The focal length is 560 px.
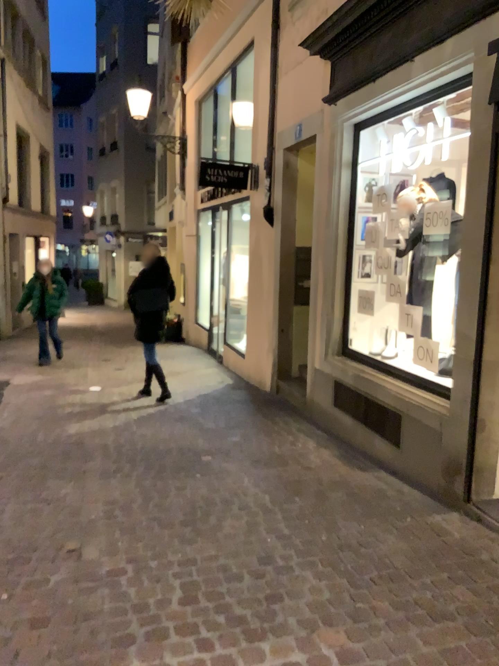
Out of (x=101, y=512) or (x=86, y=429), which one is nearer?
(x=101, y=512)

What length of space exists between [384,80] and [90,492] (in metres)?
3.39

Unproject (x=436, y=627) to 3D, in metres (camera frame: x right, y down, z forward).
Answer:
(0.73, 1.17, 2.15)

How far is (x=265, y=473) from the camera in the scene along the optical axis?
386 cm

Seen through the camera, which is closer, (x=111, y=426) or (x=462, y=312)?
(x=462, y=312)

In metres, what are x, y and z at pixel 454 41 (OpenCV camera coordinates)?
(1.18, -1.62, 3.18)

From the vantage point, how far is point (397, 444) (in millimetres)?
3883

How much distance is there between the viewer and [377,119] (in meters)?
4.32

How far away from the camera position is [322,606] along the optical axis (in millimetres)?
2301

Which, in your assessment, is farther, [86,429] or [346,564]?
[86,429]

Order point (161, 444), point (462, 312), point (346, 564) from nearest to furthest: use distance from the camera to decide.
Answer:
point (346, 564) < point (462, 312) < point (161, 444)

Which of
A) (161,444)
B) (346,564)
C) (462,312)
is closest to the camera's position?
(346,564)

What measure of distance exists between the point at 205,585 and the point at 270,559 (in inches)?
14.4

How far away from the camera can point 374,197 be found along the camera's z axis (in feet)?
14.6

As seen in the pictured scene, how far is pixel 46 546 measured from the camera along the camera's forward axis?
2.80 metres

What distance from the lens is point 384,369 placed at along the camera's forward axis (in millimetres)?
4422

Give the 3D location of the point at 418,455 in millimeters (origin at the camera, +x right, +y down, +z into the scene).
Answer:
(1106, 842, 3617)

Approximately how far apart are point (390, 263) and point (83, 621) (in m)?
3.36

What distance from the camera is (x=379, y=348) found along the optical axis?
4730 mm

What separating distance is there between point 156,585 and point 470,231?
2406 millimetres

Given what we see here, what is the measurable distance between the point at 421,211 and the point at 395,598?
273cm

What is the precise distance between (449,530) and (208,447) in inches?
79.9

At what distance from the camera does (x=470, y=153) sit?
303 cm
